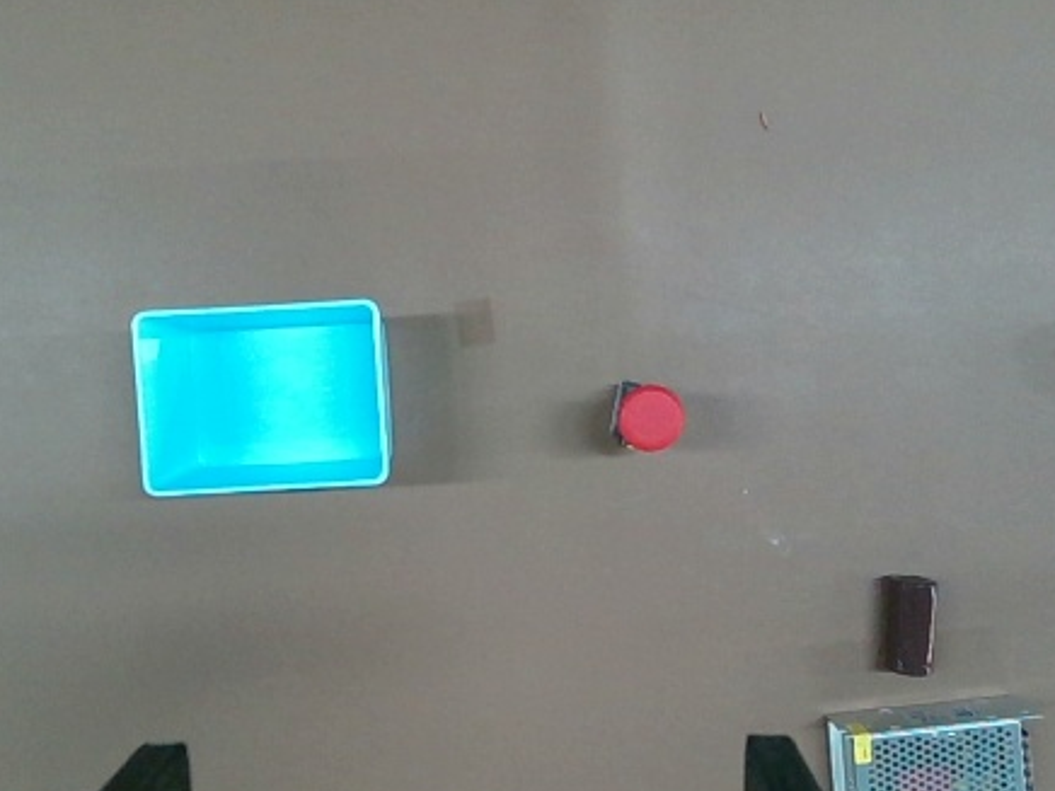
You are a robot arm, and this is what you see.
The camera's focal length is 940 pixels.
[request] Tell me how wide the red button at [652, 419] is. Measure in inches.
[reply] 1.5 inches
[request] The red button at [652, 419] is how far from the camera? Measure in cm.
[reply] 54.2 centimeters
